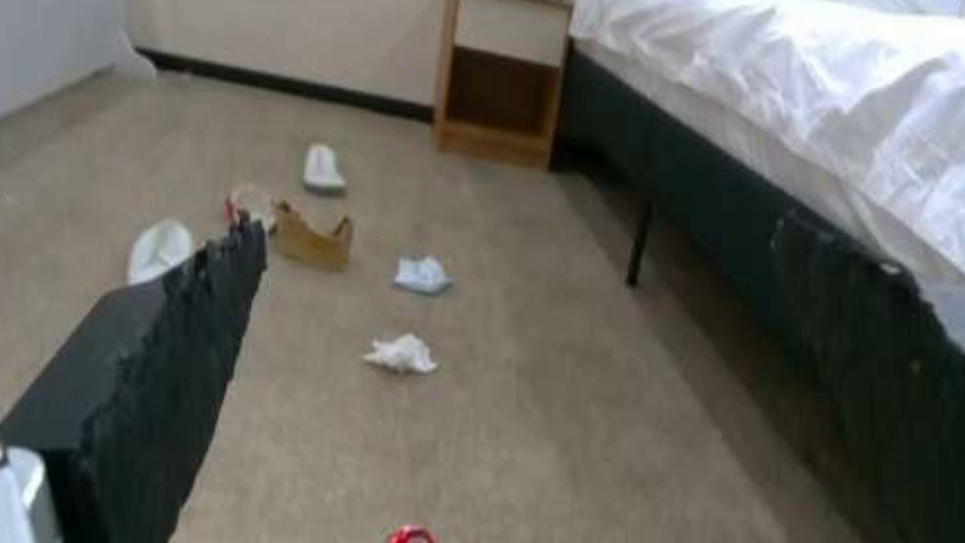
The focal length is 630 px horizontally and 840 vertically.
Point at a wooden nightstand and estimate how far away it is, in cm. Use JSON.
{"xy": [504, 38], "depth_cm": 209.4}
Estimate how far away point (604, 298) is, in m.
1.456
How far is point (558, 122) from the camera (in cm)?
221.4
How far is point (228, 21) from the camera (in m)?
2.282
